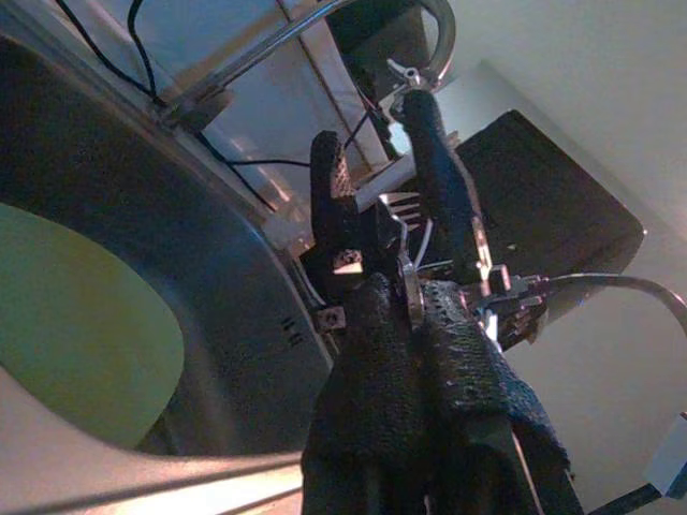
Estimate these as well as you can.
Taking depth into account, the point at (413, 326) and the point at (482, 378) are 16 mm apart.
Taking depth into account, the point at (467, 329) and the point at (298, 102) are 670 mm apart.
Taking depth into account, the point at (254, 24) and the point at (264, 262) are 296 mm apart.
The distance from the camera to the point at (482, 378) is 63 mm.
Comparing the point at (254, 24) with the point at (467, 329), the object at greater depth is the point at (254, 24).
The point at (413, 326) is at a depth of 76 mm.
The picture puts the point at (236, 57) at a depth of 543 mm.
